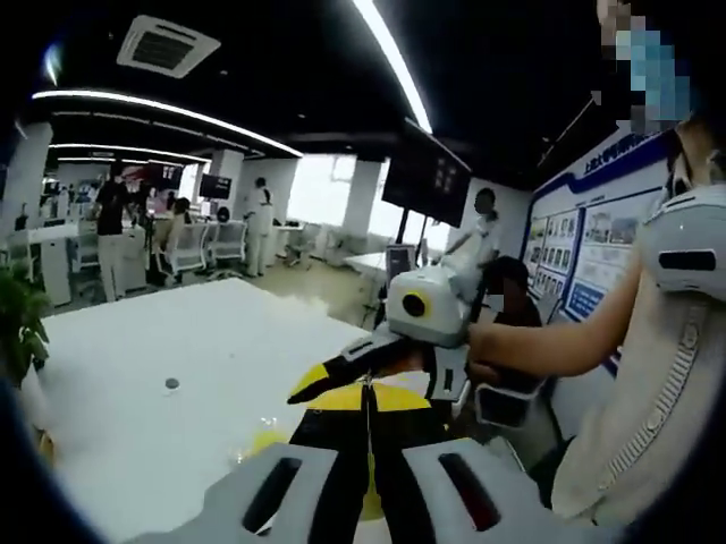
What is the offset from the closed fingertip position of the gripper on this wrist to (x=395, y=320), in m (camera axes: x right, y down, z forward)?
(0.029, -0.005, 0.100)

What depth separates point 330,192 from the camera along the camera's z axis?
17.530 ft

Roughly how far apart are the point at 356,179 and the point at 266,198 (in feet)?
7.968

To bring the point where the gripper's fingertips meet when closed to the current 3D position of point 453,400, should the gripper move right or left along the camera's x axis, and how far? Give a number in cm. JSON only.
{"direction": "right", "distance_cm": 7.3}

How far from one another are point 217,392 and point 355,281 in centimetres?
412.7

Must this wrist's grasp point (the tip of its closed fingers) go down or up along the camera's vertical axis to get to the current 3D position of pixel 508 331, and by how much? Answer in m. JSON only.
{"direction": "down", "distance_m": 0.027}

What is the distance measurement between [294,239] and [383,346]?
16.478ft

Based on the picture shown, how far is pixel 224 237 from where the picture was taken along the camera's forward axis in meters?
2.832

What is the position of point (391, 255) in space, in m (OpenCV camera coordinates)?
(0.104, -0.073, 1.041)

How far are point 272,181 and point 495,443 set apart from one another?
260.51 inches

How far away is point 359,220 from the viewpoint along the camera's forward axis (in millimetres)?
5208

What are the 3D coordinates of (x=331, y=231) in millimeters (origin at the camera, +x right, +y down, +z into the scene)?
(-800, -900, 5255)

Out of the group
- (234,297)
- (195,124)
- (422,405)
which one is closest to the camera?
(422,405)

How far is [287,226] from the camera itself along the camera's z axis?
4.871m

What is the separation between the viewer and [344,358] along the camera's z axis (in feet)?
0.719

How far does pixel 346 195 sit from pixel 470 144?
116.66 inches

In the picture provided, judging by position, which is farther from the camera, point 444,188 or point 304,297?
point 304,297

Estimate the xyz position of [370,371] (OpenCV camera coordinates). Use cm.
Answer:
(0.2, 9.4, 21.5)

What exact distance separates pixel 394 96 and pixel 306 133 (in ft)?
7.714

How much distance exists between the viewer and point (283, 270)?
4364 mm

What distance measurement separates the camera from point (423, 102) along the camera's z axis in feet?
6.901

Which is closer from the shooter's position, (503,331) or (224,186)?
(503,331)

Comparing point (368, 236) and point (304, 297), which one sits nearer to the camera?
point (304, 297)

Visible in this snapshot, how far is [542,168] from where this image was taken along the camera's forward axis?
9.061ft

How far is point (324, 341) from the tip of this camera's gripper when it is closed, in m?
0.730

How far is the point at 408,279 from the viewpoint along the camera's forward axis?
21.0 centimetres

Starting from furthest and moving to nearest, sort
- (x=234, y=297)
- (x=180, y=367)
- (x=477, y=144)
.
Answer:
(x=477, y=144) → (x=234, y=297) → (x=180, y=367)
